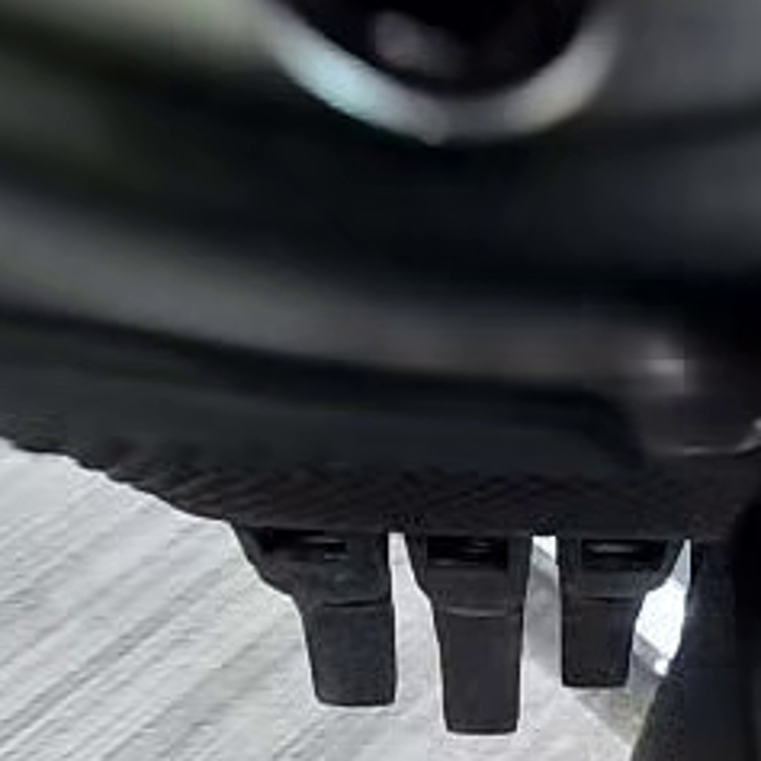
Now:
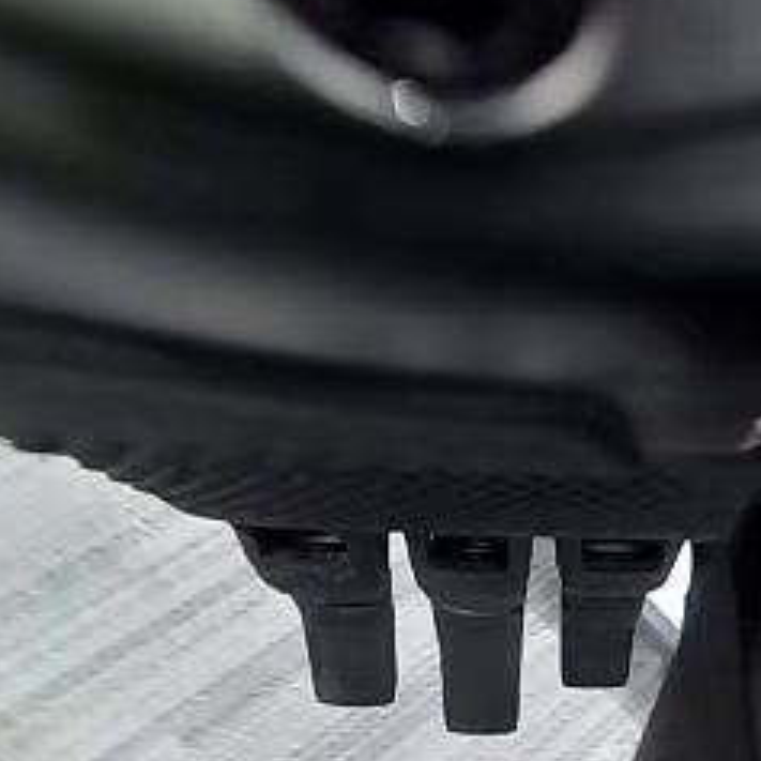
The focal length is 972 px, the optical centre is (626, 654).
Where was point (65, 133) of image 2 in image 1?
on the gripper
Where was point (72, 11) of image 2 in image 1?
on the gripper
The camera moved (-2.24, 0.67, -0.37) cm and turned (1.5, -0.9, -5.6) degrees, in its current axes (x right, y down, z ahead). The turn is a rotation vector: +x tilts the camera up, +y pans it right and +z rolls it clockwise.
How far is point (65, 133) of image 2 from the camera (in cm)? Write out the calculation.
In image 1: it moves with the camera, so can't triangulate
Depth by eye ≈ 5.3 cm
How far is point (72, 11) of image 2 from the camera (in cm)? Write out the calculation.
In image 1: it moves with the camera, so can't triangulate
Depth by eye ≈ 4.8 cm
